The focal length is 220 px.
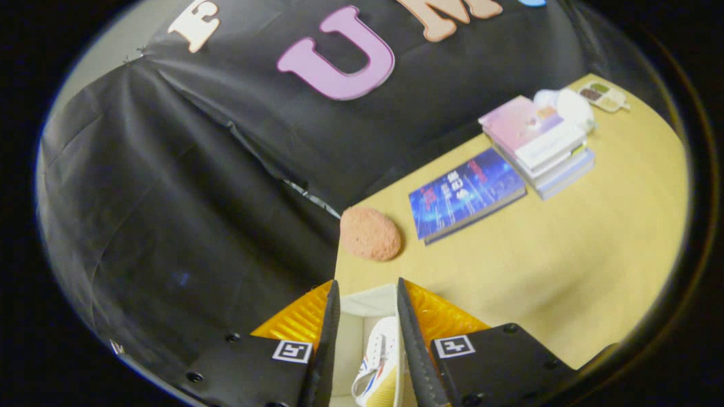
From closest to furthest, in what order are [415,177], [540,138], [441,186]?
[540,138] → [441,186] → [415,177]

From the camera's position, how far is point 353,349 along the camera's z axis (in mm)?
370

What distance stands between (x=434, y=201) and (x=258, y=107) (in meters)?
0.63

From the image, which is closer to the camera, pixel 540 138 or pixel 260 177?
pixel 540 138

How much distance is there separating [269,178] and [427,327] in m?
0.78

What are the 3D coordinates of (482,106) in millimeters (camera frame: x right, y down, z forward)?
(382, -353, 573)

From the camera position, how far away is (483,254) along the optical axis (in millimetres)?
375

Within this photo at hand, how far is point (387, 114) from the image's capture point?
2.078 feet

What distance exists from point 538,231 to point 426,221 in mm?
248

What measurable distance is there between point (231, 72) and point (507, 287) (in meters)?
0.95

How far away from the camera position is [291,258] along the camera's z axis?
2.265 ft

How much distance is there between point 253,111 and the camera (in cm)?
62.2

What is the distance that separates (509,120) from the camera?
412 mm

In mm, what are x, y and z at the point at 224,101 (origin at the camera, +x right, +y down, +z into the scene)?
(-473, -397, 579)

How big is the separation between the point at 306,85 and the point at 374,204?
0.50 metres

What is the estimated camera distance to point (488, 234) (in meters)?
0.40

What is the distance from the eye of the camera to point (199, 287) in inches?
17.26

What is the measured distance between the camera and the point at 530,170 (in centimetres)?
32.0

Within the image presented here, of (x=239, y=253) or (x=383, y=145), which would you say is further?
(x=383, y=145)

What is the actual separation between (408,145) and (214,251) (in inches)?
28.04

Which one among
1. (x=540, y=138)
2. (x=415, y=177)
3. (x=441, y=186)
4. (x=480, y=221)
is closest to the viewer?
(x=540, y=138)

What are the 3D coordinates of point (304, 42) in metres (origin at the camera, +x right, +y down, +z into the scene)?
(-0.166, -0.519, 0.454)

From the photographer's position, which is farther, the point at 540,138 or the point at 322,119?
the point at 322,119
